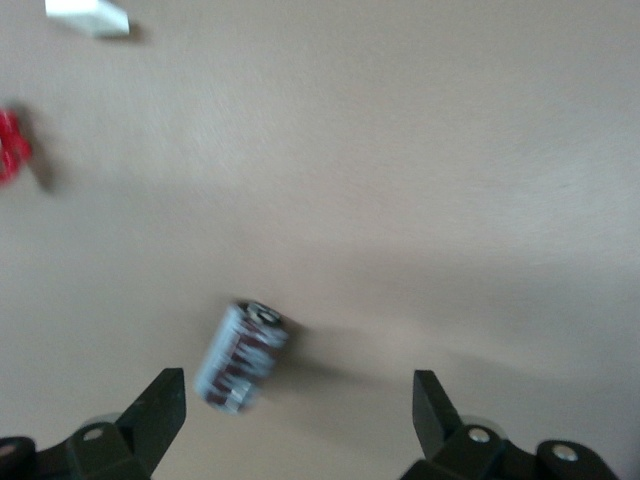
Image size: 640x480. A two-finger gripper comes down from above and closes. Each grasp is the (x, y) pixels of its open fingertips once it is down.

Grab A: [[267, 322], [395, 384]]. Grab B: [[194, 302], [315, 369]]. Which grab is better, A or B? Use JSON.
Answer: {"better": "B", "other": "finger_hits_object"}

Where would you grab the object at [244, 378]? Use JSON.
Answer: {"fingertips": [[206, 327], [292, 372]]}

